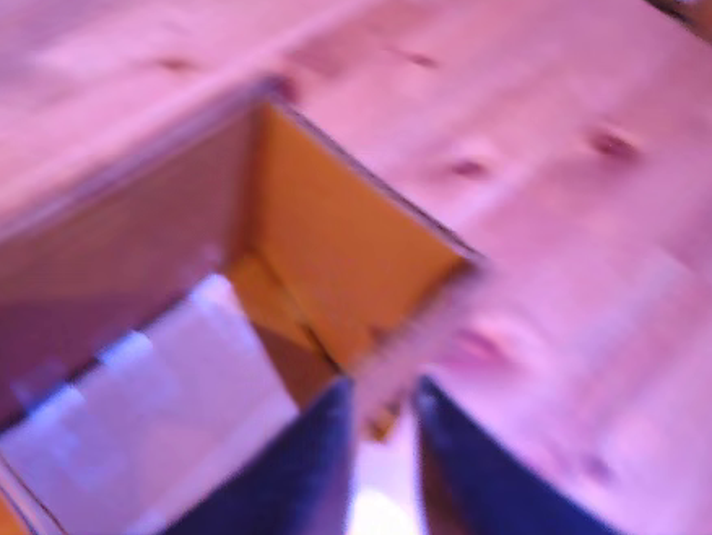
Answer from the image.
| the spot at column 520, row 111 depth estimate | 51 centimetres |
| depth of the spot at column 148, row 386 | 36 centimetres |
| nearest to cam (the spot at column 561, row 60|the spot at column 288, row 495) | the spot at column 288, row 495 |
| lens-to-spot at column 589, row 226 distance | 46 centimetres |
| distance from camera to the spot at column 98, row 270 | 28 centimetres |
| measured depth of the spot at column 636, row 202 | 48 centimetres |
